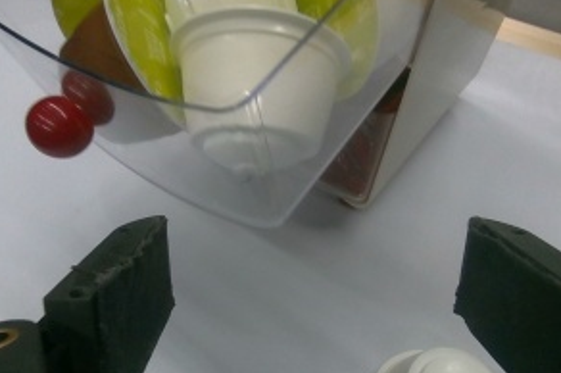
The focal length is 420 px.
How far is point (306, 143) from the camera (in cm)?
11.6
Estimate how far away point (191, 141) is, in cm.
10.5
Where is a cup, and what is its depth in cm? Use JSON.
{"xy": [229, 43], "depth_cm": 10.8}
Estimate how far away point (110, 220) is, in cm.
23.1
